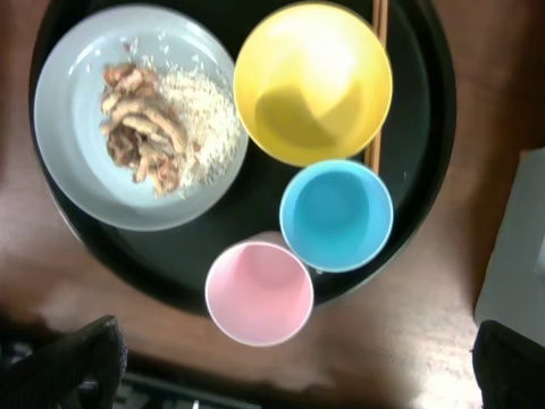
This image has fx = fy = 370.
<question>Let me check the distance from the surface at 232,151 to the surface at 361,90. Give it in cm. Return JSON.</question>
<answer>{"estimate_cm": 12.5}</answer>
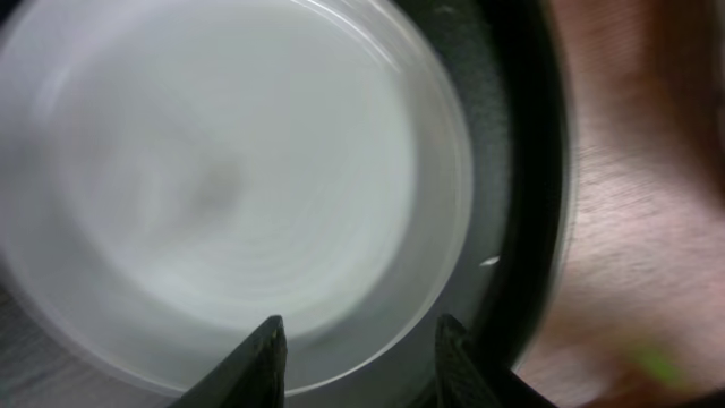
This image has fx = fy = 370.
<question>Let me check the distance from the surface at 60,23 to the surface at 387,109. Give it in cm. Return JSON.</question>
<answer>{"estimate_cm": 13.2}</answer>
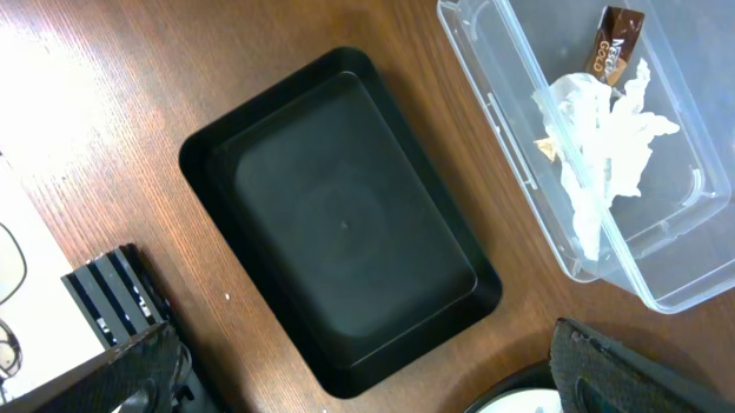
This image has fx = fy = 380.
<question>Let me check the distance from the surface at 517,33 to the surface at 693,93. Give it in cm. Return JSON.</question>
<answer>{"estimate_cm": 24.5}</answer>
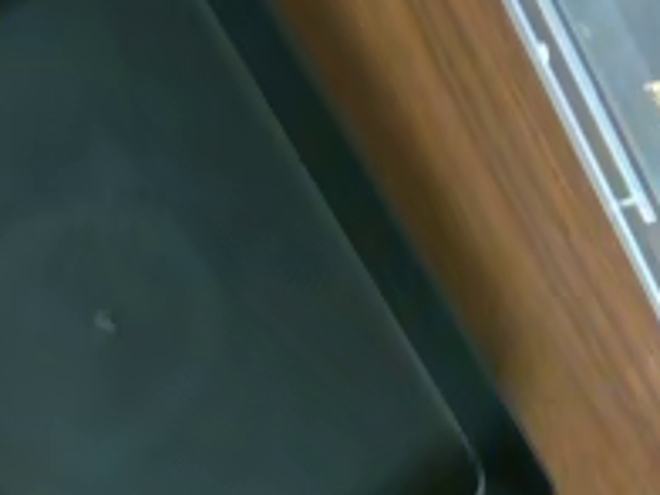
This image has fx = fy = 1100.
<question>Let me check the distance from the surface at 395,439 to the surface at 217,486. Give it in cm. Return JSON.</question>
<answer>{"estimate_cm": 6.4}</answer>
